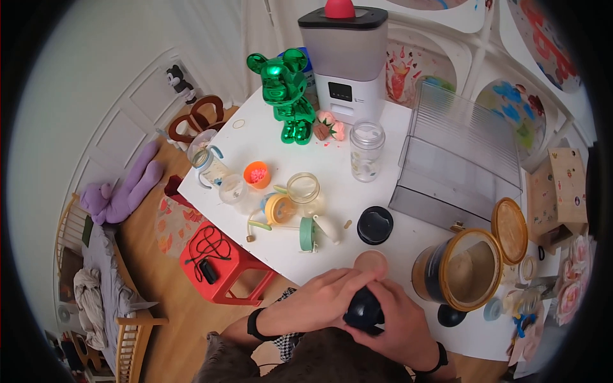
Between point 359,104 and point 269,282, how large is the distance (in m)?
0.933

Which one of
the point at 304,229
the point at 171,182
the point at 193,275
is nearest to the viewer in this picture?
the point at 304,229

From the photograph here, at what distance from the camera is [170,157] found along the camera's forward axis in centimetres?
178.4

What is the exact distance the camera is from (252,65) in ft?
1.196

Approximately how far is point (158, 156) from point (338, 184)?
2.377 metres

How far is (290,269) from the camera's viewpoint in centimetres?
40.7

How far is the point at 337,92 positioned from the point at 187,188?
541mm

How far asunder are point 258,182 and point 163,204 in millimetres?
1643

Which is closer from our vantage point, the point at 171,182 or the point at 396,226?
the point at 396,226

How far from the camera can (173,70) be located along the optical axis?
65.19 inches

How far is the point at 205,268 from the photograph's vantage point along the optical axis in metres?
0.702

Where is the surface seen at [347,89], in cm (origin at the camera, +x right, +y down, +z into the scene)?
(10.3, -24.1, 41.1)

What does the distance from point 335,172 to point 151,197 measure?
7.032 ft

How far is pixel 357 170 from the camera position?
0.420 metres

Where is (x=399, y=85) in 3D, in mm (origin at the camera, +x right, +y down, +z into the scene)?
(362, -403, 603)

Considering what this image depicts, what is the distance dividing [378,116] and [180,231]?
5.319 feet

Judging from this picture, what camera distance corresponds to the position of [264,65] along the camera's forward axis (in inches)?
14.20

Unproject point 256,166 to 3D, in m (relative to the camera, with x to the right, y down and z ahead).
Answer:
(-0.126, -0.065, 0.503)

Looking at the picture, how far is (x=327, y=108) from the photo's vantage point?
0.500 meters

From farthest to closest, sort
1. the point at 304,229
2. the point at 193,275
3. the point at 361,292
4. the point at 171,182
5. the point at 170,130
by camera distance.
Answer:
the point at 171,182 > the point at 170,130 > the point at 193,275 > the point at 304,229 > the point at 361,292

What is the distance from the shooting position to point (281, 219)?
42.4cm

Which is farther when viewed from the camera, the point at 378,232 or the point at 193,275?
the point at 193,275
